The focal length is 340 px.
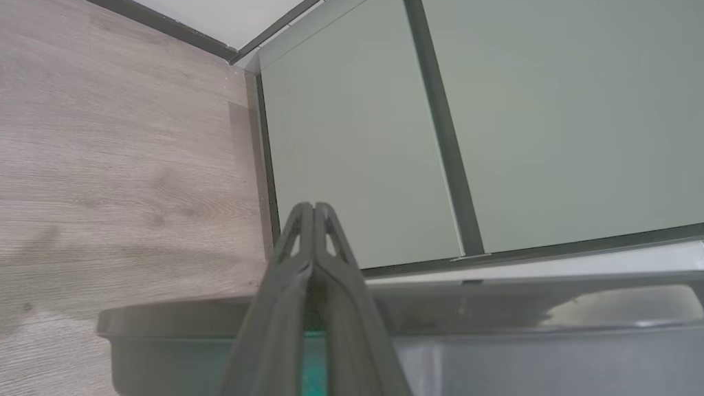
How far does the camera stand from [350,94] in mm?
649

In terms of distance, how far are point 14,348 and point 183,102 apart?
530 mm

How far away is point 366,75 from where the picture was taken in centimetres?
62.9

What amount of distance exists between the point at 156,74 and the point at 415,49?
54.3cm

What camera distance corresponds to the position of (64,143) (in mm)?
508

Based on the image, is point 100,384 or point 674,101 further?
point 100,384

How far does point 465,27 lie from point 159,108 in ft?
2.006

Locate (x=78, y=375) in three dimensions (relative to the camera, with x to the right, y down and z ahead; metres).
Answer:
(-0.405, 0.267, 0.475)

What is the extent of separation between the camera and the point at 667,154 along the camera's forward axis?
0.397 m

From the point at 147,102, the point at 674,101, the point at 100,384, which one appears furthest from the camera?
the point at 147,102

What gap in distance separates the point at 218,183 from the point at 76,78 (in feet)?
1.120

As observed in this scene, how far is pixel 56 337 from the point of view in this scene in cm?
45.9

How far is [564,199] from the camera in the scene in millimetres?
450

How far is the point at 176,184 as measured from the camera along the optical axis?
2.210 feet

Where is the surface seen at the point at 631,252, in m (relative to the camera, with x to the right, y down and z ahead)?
(0.323, 0.063, 0.412)

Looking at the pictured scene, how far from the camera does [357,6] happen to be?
2.145 ft

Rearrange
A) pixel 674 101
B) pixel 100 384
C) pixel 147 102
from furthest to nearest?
pixel 147 102 > pixel 100 384 > pixel 674 101

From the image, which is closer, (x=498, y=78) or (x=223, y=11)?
(x=498, y=78)

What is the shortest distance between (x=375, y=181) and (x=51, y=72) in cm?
58.8

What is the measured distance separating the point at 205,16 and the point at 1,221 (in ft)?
1.931

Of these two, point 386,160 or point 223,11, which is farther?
point 223,11

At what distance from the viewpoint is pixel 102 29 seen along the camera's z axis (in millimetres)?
589

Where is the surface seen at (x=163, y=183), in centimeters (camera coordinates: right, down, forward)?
(-38.0, -2.9, 65.0)
